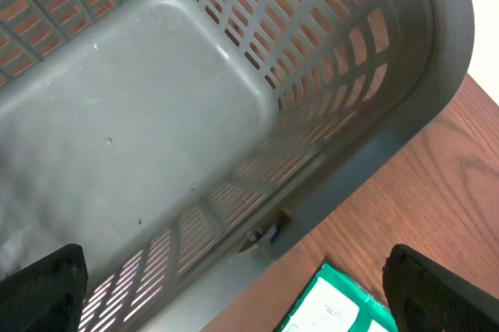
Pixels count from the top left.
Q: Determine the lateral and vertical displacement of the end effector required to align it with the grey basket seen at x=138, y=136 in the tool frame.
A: 11.1 cm to the left, 10.0 cm down
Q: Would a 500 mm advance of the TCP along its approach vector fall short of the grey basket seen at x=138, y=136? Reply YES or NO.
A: NO
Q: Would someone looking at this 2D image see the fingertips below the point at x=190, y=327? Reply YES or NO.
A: NO
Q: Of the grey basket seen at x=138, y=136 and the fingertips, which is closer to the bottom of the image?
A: the fingertips
